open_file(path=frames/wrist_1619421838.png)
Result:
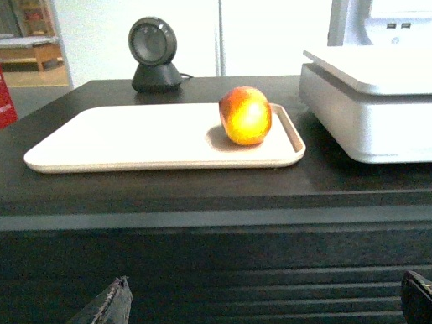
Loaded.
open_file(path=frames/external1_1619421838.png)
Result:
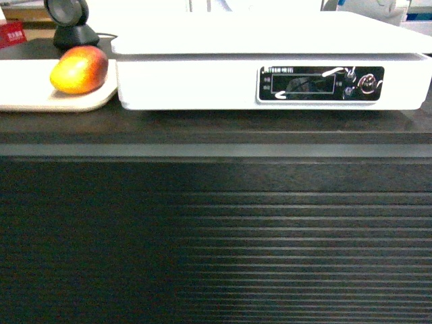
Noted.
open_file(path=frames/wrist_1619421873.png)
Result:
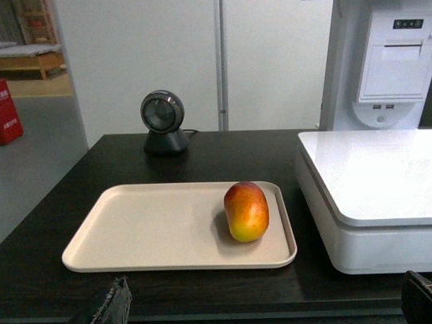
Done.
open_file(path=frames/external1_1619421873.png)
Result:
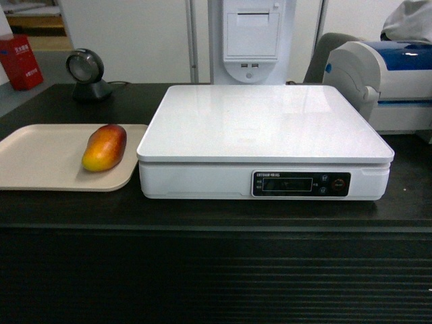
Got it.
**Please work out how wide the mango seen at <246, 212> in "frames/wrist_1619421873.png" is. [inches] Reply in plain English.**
Edge to edge, the mango seen at <246, 212> in "frames/wrist_1619421873.png" spans 2.3 in.

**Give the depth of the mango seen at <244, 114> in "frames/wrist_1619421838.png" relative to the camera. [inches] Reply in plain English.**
The distance between the camera and the mango seen at <244, 114> in "frames/wrist_1619421838.png" comes out to 14.8 in.

